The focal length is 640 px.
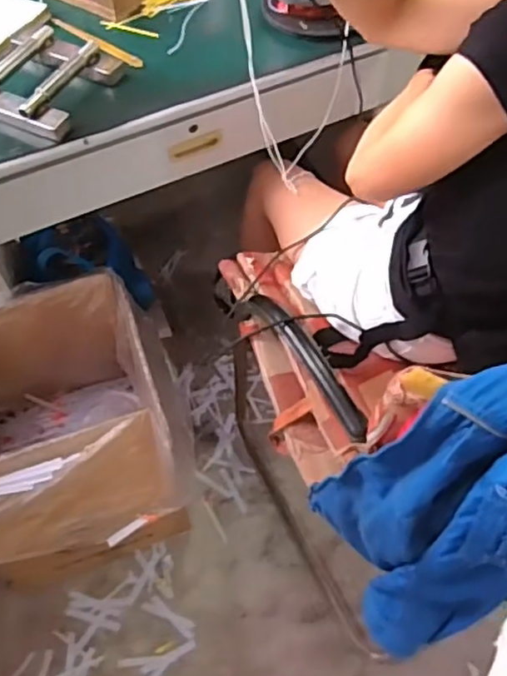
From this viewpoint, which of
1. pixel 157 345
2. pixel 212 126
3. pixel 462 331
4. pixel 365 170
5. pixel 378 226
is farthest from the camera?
pixel 157 345

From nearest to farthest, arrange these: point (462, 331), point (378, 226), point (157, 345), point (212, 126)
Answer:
point (462, 331) → point (378, 226) → point (212, 126) → point (157, 345)

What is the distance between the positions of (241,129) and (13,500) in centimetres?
73.6

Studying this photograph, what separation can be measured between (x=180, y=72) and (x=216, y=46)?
0.09 m

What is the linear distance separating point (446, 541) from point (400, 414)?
13.6 cm

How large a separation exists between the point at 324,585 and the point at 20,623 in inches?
25.82

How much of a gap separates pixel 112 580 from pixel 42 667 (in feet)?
0.67

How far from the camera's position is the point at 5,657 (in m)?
1.36

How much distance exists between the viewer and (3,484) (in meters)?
1.06

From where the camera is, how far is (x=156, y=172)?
1111 mm

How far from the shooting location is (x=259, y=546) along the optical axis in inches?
56.11

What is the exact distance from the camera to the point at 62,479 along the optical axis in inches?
42.50

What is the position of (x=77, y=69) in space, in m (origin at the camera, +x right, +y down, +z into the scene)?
(-0.281, -0.431, 0.986)

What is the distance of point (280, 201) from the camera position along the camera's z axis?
115.2cm

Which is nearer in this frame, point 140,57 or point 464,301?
point 464,301

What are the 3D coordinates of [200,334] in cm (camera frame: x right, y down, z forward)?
(-14.5, -1.5, 171.6)

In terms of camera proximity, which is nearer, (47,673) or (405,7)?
(405,7)

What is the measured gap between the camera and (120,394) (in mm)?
1444

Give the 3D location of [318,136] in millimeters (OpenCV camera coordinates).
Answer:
(112, -354, 1101)

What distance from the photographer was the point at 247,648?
1342 mm

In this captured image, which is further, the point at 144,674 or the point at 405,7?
the point at 144,674

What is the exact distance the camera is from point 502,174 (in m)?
0.69

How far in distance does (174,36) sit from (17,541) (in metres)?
0.92
